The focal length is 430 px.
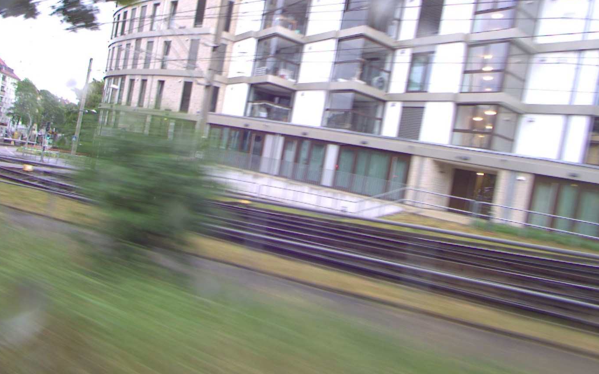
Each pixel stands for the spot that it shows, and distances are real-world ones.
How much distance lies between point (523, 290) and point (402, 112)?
1734 cm

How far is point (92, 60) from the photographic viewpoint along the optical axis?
51.0 m

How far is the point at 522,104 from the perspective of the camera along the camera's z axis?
2122cm

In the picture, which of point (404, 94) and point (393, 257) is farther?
point (404, 94)

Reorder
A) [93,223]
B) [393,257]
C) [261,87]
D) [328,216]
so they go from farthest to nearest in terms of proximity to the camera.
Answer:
[261,87]
[328,216]
[393,257]
[93,223]

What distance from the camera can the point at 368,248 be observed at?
10.3 meters

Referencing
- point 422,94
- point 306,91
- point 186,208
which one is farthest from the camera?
point 306,91

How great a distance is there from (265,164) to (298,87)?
5.18 m

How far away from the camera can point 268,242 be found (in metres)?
8.58

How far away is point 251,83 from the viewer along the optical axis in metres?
27.6

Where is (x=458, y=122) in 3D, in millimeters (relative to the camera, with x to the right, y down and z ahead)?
(8042, -3171, 22354)

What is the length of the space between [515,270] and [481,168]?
13525 millimetres

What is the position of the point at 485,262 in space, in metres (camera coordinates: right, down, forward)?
(4.20, 1.63, 10.09)

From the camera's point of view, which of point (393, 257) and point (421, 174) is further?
point (421, 174)

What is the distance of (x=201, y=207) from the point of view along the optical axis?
3782 millimetres

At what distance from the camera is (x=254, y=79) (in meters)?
27.1

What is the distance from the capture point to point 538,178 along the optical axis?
19.6m

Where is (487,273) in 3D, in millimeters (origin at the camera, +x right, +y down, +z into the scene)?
(3948, 1764, 9418)

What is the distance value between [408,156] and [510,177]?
180 inches

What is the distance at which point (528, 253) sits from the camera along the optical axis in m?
13.3

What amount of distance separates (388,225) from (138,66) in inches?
1013

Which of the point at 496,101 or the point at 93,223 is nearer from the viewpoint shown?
the point at 93,223

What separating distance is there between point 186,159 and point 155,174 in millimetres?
317
